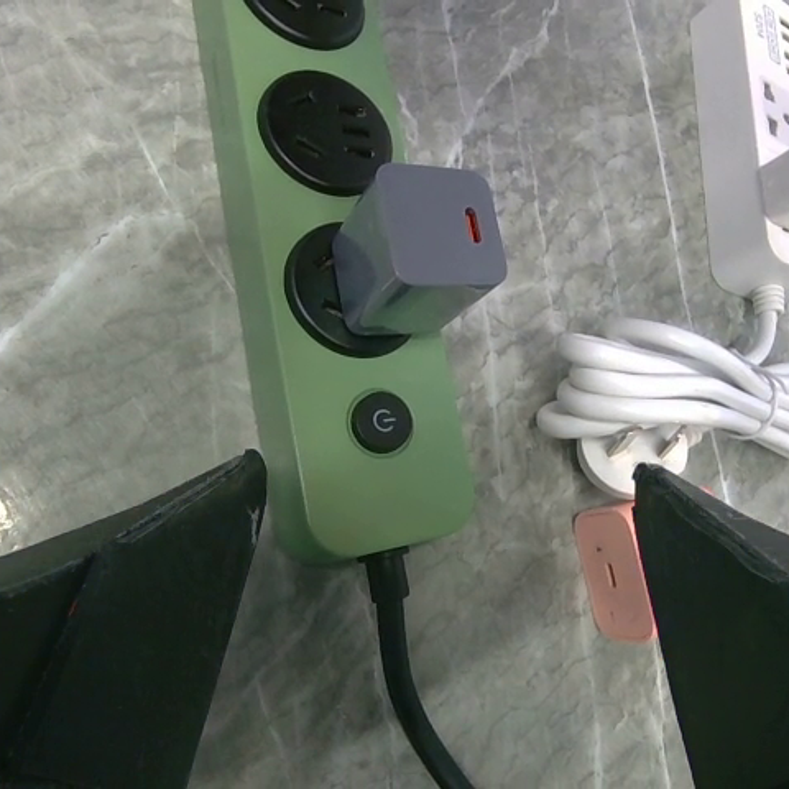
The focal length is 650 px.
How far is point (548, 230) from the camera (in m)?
0.246
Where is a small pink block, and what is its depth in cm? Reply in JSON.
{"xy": [610, 576], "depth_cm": 20.5}
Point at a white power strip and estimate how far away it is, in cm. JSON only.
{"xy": [730, 99], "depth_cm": 29.8}
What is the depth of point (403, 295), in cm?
13.7
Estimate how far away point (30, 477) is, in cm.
14.6
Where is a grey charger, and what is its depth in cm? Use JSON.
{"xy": [421, 247], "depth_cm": 13.5}
